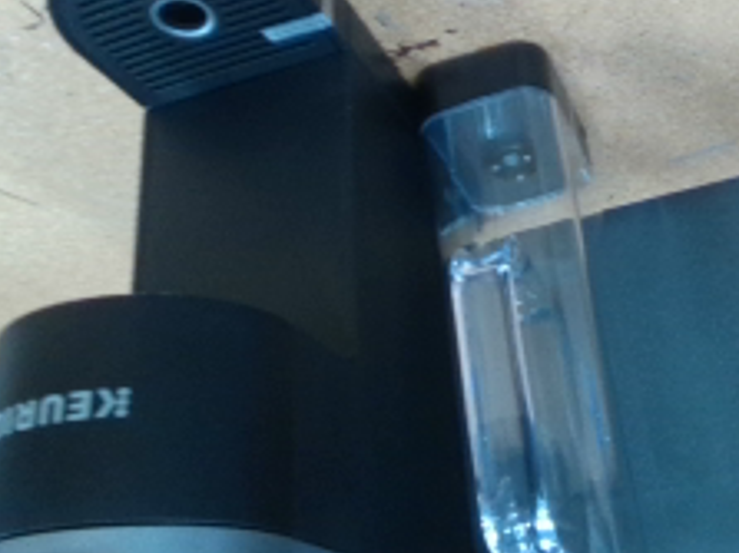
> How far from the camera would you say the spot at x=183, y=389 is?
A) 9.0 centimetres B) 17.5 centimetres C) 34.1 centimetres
C
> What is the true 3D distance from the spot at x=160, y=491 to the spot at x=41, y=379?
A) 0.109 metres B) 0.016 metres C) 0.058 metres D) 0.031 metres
C
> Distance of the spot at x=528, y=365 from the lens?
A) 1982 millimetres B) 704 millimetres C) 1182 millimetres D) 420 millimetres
D
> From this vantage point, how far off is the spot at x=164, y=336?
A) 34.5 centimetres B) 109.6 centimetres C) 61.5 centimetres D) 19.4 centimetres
A
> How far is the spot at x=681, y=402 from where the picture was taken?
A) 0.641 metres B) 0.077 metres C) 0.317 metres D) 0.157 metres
A
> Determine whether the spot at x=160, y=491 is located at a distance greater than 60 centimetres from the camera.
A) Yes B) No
B
